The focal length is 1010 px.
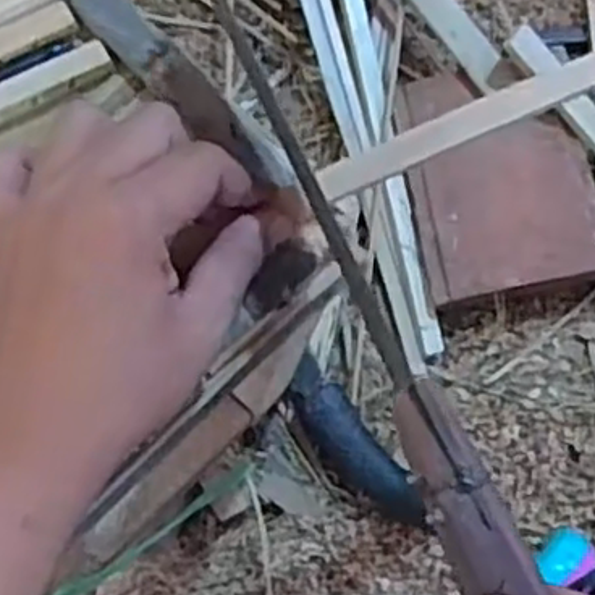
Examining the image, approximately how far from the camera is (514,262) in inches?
29.27

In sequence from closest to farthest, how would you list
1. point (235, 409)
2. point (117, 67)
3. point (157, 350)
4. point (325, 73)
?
point (157, 350)
point (117, 67)
point (235, 409)
point (325, 73)

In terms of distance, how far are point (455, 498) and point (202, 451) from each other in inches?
14.73

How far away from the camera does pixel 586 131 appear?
0.756 meters

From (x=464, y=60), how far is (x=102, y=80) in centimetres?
42.1

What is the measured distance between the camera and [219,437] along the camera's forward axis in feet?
2.287

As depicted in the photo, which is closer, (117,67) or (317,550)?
(117,67)

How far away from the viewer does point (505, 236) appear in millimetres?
745

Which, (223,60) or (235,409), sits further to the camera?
(223,60)

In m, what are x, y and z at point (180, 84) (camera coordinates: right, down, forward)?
(-0.048, -0.089, 0.425)

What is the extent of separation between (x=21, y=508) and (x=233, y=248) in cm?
12.3

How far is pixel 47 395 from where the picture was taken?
1.097 feet

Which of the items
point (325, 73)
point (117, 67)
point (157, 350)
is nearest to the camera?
point (157, 350)

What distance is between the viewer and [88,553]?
66.2 centimetres

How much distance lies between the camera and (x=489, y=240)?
2.448 feet

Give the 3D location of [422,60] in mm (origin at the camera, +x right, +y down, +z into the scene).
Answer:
(102, -192, 809)

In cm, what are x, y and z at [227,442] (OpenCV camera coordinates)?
(-4.7, 10.0, 70.3)

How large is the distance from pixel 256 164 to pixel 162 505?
34.5 centimetres

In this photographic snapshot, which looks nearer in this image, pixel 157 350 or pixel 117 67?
pixel 157 350

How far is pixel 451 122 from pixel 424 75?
41.2cm

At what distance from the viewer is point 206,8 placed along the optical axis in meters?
0.830

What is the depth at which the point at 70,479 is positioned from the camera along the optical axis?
1.083ft

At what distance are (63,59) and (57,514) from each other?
197mm
